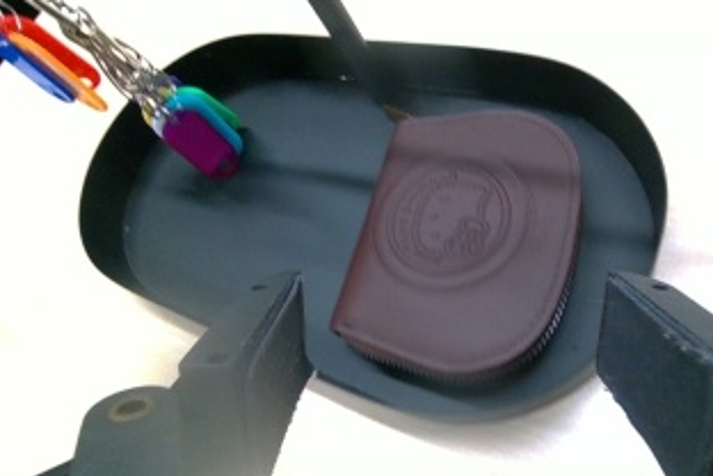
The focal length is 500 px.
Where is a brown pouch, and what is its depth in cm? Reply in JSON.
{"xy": [460, 268], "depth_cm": 18.3}
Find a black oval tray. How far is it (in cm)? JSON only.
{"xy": [188, 236], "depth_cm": 27.0}
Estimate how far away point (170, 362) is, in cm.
24.3
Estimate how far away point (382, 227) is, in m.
0.200
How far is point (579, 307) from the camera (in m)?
0.185
